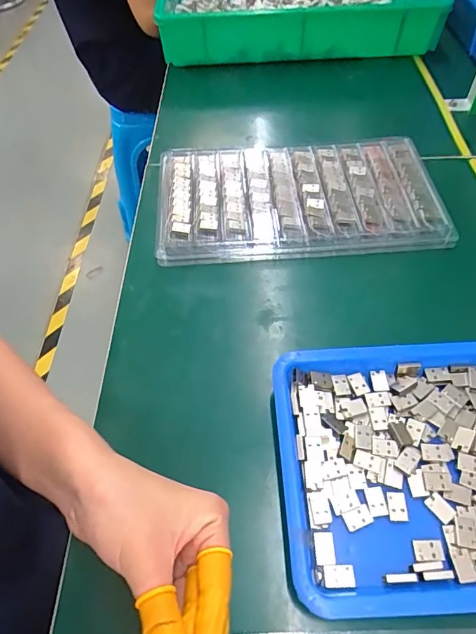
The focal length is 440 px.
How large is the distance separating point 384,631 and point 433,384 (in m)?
0.17

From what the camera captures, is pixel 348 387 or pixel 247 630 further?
pixel 348 387

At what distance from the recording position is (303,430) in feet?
1.03

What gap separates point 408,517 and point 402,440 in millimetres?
51

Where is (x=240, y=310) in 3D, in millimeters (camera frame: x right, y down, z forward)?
(2, -6, 401)

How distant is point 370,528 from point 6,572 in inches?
8.63

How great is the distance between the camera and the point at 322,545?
27.8 centimetres

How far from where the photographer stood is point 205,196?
47.7 centimetres

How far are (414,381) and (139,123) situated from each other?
1.15 metres

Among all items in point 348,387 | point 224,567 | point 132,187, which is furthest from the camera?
point 132,187

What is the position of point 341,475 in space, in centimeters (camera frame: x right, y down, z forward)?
(7.1, 10.9, 30.0)

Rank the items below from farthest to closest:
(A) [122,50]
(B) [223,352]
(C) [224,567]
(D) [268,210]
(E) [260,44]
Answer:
1. (A) [122,50]
2. (E) [260,44]
3. (D) [268,210]
4. (B) [223,352]
5. (C) [224,567]

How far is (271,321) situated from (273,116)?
46.0 centimetres

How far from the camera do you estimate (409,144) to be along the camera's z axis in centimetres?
49.7

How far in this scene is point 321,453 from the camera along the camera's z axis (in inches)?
12.01

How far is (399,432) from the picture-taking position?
31.6cm

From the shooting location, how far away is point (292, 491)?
11.35 inches

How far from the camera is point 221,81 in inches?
27.73

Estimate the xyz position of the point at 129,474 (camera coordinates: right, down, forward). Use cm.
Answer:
(-6.2, 9.1, 25.1)

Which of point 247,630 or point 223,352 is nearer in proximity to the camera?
point 247,630

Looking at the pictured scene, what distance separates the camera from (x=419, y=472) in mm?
300

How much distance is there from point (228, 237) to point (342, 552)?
0.962 ft

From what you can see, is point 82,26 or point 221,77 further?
point 82,26
